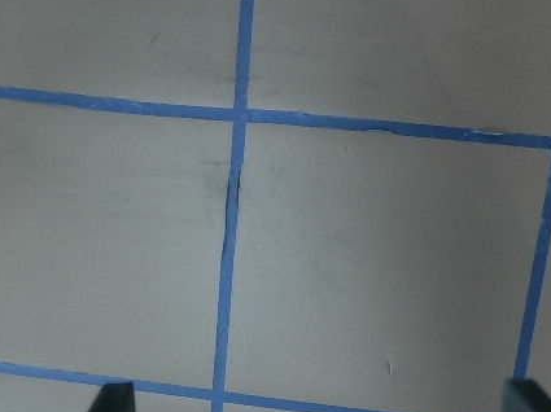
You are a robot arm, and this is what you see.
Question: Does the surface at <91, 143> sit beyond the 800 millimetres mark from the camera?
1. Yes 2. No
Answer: 2

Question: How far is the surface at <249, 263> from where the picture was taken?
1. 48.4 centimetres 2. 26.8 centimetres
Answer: 1

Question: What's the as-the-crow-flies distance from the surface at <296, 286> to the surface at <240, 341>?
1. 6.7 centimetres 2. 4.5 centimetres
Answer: 1

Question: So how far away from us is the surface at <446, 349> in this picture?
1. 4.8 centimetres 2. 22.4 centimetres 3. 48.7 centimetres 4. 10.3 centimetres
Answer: 3

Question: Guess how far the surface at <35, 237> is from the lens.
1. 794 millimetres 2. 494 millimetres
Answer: 2

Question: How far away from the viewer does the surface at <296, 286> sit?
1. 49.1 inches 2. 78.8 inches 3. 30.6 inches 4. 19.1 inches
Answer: 4

